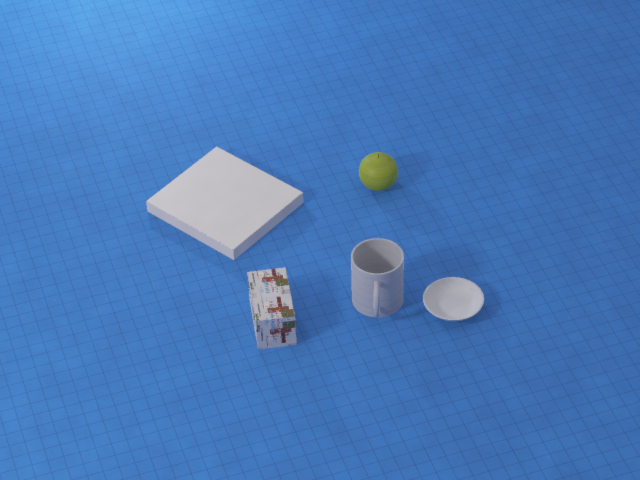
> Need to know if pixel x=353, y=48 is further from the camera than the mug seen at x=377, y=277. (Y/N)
Y.
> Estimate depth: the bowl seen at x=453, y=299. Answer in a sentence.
The bowl seen at x=453, y=299 appears at a camera distance of 3.44 m.
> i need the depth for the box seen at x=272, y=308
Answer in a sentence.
From the viewpoint of this photo, the box seen at x=272, y=308 is 3.34 m away.
